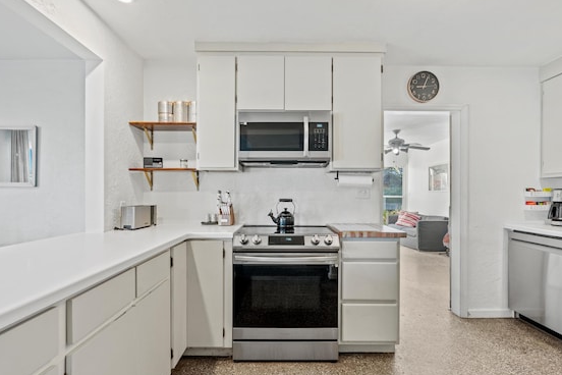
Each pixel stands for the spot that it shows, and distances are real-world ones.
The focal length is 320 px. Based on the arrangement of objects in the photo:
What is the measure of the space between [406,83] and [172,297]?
2800mm

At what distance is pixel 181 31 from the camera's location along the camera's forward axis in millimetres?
2547

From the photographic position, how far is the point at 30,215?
2926mm

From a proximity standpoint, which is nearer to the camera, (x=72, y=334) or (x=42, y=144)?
(x=72, y=334)

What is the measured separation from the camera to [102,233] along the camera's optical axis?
231 cm

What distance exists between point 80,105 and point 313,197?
229 cm

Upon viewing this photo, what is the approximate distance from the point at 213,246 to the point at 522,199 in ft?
9.84

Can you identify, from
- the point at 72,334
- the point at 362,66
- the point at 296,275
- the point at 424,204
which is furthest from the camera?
the point at 424,204

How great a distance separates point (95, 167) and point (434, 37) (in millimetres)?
2813

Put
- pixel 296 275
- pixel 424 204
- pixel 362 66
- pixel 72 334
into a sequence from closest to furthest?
pixel 72 334
pixel 296 275
pixel 362 66
pixel 424 204

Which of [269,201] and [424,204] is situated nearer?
[269,201]

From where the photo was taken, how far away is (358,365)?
7.39 ft

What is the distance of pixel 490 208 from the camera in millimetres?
3156

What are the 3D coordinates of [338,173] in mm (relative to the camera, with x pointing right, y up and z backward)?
(537, 125, -3012)

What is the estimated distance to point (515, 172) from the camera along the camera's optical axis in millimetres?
3165

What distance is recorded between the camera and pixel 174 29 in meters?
2.52

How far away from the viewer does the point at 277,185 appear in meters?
3.08

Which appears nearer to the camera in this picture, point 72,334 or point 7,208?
point 72,334

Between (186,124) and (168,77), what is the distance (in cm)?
66

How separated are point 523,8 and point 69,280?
9.80 ft

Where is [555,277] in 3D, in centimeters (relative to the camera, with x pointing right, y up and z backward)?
(220, -72, -255)

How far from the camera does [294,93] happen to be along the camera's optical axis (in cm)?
273

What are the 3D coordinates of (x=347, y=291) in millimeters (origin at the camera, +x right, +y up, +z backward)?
(499, -782, -2385)
